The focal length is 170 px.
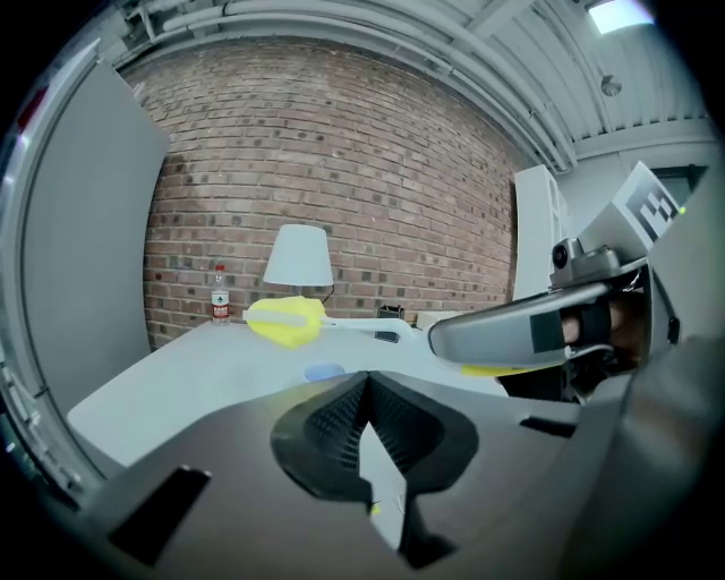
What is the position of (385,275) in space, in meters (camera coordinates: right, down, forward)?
(0.097, -0.049, 0.759)

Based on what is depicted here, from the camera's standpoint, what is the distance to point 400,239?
0.761 m

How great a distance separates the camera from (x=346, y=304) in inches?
28.25

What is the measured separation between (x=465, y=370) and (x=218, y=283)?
28.10 inches

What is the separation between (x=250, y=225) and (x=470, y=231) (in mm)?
1124

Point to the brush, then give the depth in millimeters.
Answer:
(283,320), 141 millimeters

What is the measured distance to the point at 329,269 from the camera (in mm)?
512

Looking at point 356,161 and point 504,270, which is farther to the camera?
point 504,270

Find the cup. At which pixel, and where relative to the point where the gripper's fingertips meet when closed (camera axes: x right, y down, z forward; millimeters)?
(324, 369), offset (-76, 91, 166)

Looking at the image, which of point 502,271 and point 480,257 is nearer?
point 480,257

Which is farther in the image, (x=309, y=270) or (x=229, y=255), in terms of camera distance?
(x=229, y=255)

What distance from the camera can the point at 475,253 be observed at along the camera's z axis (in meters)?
0.930

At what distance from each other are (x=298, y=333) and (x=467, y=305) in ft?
3.500

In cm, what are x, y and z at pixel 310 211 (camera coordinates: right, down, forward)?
(-20.9, -29.9, 62.8)

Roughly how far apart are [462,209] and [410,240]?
0.433 meters

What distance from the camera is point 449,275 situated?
87.8cm

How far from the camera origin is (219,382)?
0.853ft

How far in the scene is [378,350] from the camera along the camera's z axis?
1.741 ft

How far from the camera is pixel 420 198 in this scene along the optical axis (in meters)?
0.772
